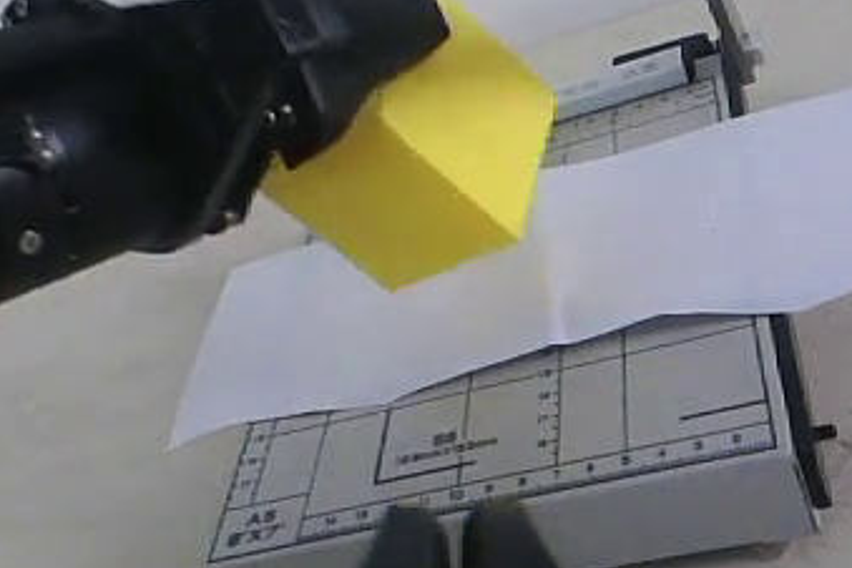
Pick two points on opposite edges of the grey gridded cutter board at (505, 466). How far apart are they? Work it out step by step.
True size ≈ 17.3 cm
Edge pixels: (223, 514), (788, 419)
Apparent size = √((788 − 223)² + (514 − 419)²) = 573 px
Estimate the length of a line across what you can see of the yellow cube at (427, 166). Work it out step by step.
True size ≈ 8.1 cm
Edge pixels: (347, 254), (524, 63)
Apparent size = √((524 − 347)² + (254 − 63)²) = 260 px
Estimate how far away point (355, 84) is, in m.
0.314
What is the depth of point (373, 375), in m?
0.408
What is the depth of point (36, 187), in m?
0.280
